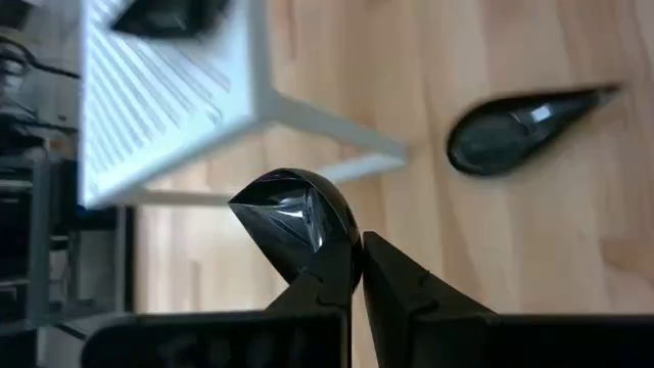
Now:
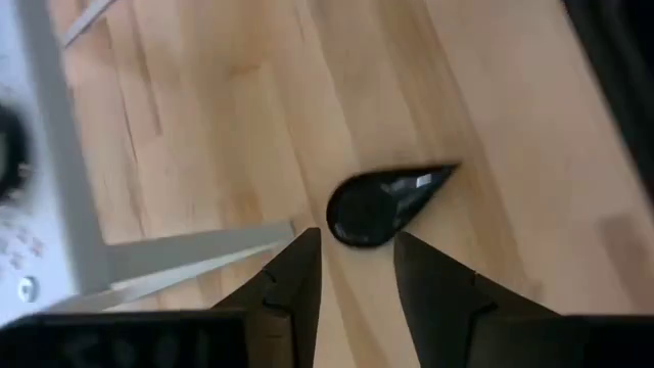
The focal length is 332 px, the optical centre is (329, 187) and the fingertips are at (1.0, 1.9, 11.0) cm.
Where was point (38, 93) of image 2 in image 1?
out of view
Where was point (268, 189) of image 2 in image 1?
[389, 116]
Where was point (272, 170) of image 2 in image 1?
[396, 98]
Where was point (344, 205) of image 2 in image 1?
[467, 134]
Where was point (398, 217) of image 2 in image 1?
[526, 144]
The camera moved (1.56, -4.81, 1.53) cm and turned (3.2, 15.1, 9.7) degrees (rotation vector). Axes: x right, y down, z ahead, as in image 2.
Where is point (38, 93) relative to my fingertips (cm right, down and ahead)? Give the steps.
Match in image 1: out of view, so can't triangulate
Depth by eye ≈ 13.3 cm
Right of the camera = (x - centre x) × depth / focal length = (38 - 329) × 13.3 / 332 = -11.7 cm
Down from the camera = (y - centre y) × depth / focal length = (93 - 187) × 13.3 / 332 = -3.8 cm
Offset = (right, down, depth) - fingertips = (-11.7, -3.8, 13.3) - (1.0, 1.9, 11.0) = (-12.7, -5.7, 2.3) cm
Between the fingers? no
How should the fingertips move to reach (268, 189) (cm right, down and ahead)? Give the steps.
Match in image 1: (389, 116)
Lens distortion: small
With the camera's turn undone = (389, 116) rotated by (-3.2, -15.1, -9.7) degrees = (290, 134)
Parallax in y = 134 - 189 = -55 px
Pixels from centre = 134 - 187 = -53 px
Depth = (focal length × move down - pixels from centre × move ahead) / parallax = (332 × (-4.81) - (-53) × 1.53) / (-55) = (-1596.92 - (-81.09)) / (-55) = -1515.83 / (-55) = 27.6 cm
Right of the camera = (x - centre x) × depth / focal length = (268 - 329) × 27.6 / 332 = -5.1 cm
Down from the camera = (y - centre y) × depth / focal length = (189 - 187) × 27.6 / 332 = 0.2 cm
Offset = (right, down, depth) - fingertips = (-5.1, 0.2, 27.6) - (1.0, 1.9, 11.0) = (-6.1, -1.7, 16.6) cm
Between the fingers? no
